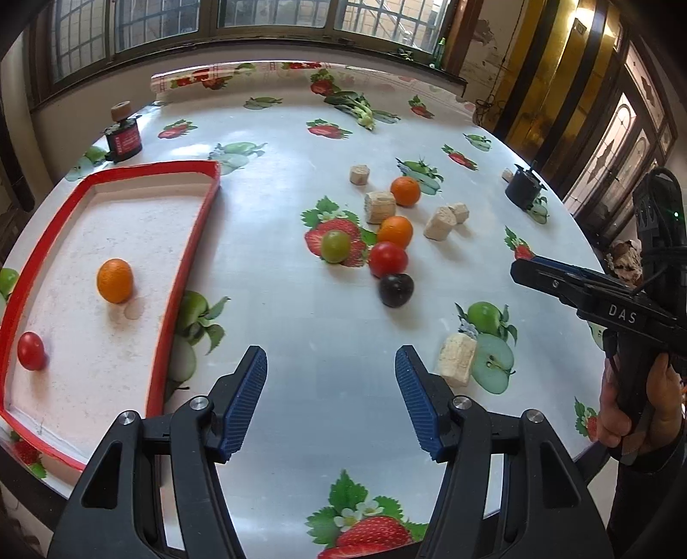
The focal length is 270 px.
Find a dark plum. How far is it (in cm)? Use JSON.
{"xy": [396, 290], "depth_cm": 19.4}
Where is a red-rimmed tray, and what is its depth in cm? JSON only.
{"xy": [189, 258], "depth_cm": 18.5}
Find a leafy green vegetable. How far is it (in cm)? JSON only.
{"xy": [357, 108], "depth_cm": 44.7}
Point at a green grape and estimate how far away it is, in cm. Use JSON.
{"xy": [335, 246], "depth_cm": 21.3}
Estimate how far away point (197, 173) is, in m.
0.251
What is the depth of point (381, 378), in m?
0.174
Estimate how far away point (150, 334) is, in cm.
15.9
